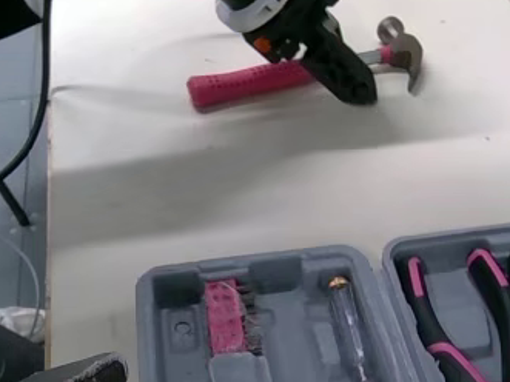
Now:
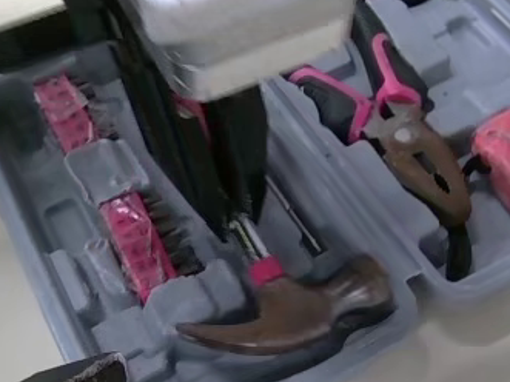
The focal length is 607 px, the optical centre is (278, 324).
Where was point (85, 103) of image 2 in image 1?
[243, 313]
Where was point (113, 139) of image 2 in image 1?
[256, 354]
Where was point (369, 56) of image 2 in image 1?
[507, 349]
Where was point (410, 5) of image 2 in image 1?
out of view
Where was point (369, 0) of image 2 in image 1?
out of view
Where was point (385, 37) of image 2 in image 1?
out of view
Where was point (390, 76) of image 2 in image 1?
out of view
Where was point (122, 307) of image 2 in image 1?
out of view
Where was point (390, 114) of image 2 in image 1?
out of view
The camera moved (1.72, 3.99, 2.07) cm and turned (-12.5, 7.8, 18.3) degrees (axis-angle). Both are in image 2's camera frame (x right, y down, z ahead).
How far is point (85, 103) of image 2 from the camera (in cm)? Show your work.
In image 1: (243, 313)
Lens distortion: small
With the camera's turn undone = (243, 313) rotated by (12.5, -7.8, -18.3) degrees = (135, 204)
Shift in y = 204 - 103 = 101 px
Pixels from centre = 204 - 324 = -120 px
Depth = (focal length * move down - pixels from centre * move ahead) / shift = (607 * 3.99 - (-120) * 2.07) / 101 = (2421.93 - (-248.4)) / 101 = 2670.33 / 101 = 26.4 cm
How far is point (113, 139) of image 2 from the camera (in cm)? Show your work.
In image 1: (256, 354)
Lens distortion: small
With the camera's turn undone = (256, 354) rotated by (12.5, -7.8, -18.3) degrees = (162, 241)
Shift in y = 241 - 139 = 102 px
Pixels from centre = 241 - 324 = -83 px
Depth = (focal length * move down - pixels from centre * move ahead) / shift = (607 * 3.99 - (-83) * 2.07) / 102 = (2421.93 - (-171.81)) / 102 = 2593.74 / 102 = 25.4 cm
